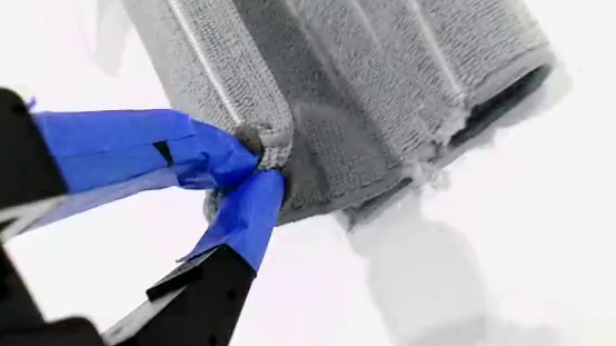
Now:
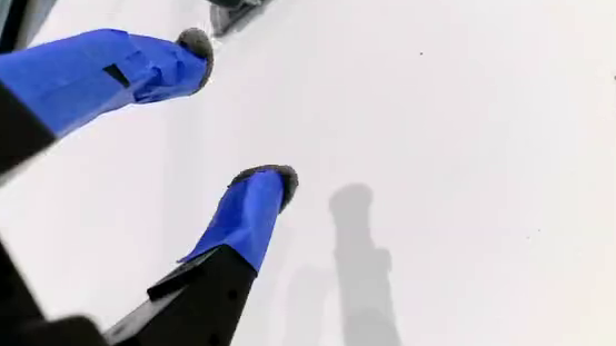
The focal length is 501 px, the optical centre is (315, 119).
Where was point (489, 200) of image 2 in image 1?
out of view
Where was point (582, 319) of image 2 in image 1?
out of view
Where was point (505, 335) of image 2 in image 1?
out of view
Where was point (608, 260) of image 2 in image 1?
out of view
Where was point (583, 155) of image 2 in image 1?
out of view
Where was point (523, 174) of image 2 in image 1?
out of view
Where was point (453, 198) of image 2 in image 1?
out of view
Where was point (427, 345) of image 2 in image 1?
out of view
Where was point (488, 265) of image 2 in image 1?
out of view
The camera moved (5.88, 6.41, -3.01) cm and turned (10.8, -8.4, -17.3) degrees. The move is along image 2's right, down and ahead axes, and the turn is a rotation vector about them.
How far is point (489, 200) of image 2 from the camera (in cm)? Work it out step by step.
Match in image 1: out of view, so can't triangulate
Depth by eye ≈ 12.7 cm
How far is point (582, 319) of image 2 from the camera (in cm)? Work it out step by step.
Match in image 1: out of view, so can't triangulate
Depth by eye ≈ 10.5 cm
